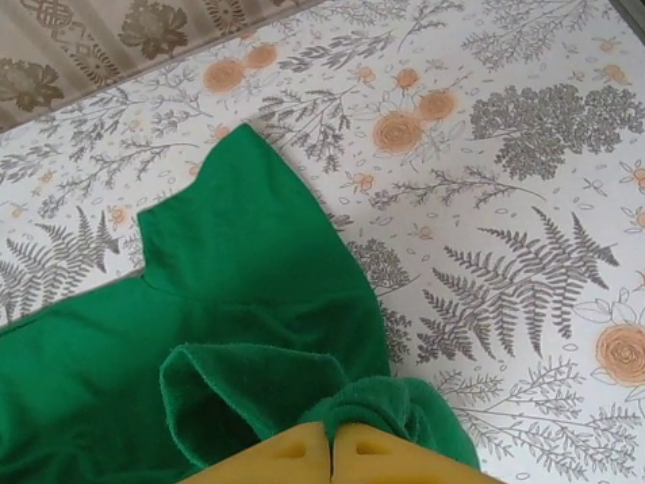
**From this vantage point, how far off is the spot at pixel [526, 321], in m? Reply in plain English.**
Along the camera's viewing axis, the spot at pixel [526, 321] is 0.365 m out.

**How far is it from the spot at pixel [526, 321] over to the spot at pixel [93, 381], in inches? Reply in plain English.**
The real-world distance between the spot at pixel [526, 321] and the spot at pixel [93, 381] is approximately 12.8 in.

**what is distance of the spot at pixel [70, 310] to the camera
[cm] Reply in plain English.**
The spot at pixel [70, 310] lies at roughly 43.3 cm from the camera.

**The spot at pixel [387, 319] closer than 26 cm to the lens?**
nope

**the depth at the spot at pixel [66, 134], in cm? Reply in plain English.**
In this image, the depth of the spot at pixel [66, 134] is roughly 51.6 cm.

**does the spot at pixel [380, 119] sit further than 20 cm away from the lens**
yep

